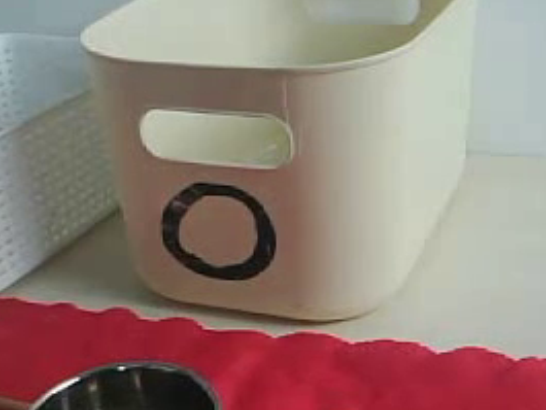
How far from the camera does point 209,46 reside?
2.161 ft

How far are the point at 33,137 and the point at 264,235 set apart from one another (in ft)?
0.554

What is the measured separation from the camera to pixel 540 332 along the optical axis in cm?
51.9

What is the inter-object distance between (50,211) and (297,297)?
0.599 ft

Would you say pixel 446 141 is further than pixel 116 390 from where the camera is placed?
Yes

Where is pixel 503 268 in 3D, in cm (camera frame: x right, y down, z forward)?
(13.3, 3.7, 58.1)

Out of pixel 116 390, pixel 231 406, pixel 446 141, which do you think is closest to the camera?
pixel 116 390

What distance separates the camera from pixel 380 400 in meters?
0.462

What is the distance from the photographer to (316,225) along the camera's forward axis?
1.679 ft

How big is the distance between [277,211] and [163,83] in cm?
8.6

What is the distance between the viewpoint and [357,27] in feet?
2.329

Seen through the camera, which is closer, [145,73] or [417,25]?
[145,73]

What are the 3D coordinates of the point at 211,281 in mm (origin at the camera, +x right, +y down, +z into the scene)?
(-34, 42, 555)

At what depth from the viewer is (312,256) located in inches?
20.51

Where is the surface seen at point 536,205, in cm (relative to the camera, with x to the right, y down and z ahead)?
(17.0, 0.0, 65.1)

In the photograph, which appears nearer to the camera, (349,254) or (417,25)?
(349,254)

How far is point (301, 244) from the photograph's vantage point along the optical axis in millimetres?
519

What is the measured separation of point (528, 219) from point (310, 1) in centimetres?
21.5

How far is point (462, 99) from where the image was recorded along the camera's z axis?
63.9 centimetres

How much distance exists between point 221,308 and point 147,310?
1.67 inches

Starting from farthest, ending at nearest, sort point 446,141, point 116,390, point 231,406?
point 446,141 > point 231,406 > point 116,390

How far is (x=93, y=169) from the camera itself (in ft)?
2.200

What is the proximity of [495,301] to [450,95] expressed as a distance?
128 millimetres
